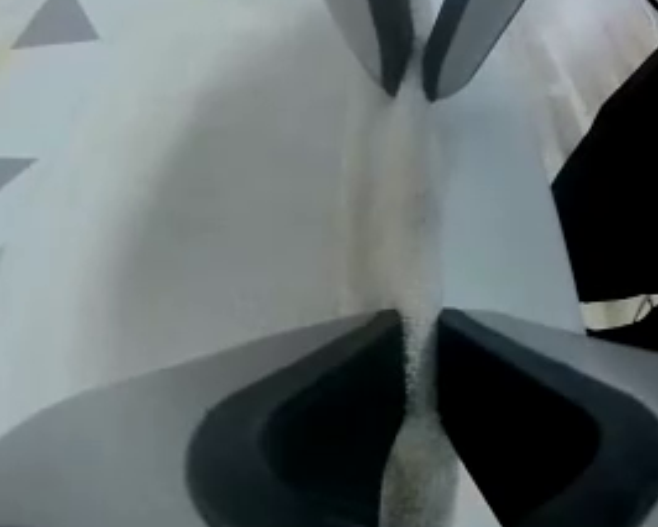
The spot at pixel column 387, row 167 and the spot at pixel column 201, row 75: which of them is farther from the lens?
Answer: spot at pixel column 201, row 75
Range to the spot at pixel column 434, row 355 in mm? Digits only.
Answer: 114
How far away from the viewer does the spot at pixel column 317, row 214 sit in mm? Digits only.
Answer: 148
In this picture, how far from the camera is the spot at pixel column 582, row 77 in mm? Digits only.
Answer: 1012
